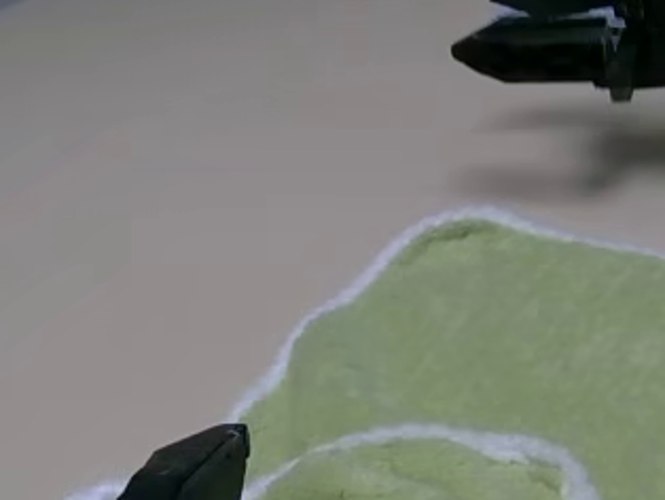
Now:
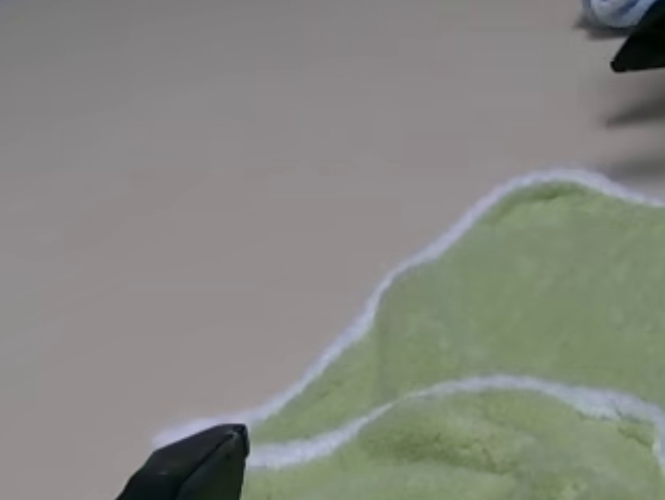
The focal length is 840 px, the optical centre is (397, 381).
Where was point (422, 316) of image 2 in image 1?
[334, 364]
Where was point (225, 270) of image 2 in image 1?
[136, 323]
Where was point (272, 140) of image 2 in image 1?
[186, 187]
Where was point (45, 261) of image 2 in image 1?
out of view
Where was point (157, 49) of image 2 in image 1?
[72, 97]
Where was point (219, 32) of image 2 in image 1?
[135, 78]
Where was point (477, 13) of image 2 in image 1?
[392, 53]
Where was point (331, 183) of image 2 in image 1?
[245, 229]
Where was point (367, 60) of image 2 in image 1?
[283, 102]
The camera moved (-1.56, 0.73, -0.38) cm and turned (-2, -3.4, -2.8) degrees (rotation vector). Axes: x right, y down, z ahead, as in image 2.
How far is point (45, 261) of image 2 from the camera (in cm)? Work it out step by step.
Match in image 1: out of view, so can't triangulate
Depth by eye ~ 45.3 cm
